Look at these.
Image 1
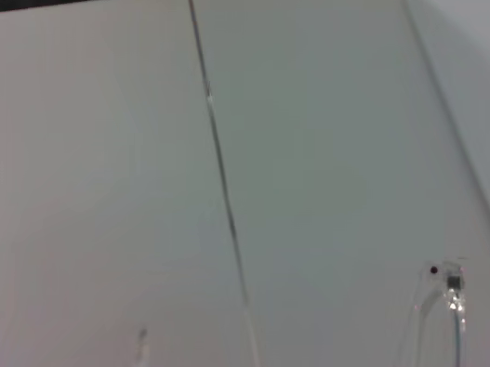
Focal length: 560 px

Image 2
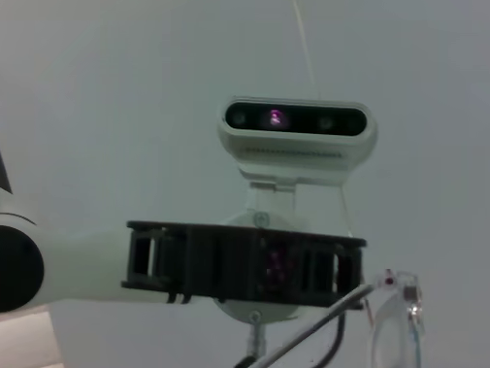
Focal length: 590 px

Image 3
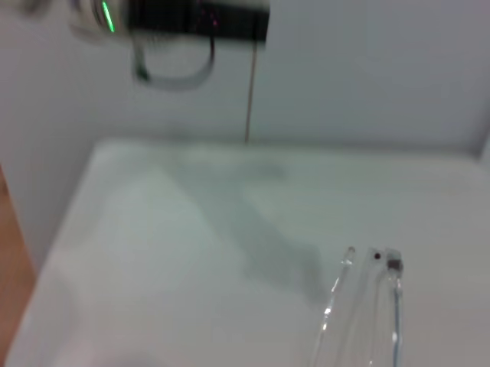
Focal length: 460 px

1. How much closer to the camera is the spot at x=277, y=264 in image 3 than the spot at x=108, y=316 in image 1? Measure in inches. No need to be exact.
7 inches
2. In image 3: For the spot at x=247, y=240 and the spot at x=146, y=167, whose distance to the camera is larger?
the spot at x=146, y=167
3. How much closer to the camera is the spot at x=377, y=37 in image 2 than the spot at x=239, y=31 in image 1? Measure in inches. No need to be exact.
9 inches
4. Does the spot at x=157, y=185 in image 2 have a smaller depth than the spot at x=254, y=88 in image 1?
yes
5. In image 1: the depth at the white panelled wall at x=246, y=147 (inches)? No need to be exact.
30 inches
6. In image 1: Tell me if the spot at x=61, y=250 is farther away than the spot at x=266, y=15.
no
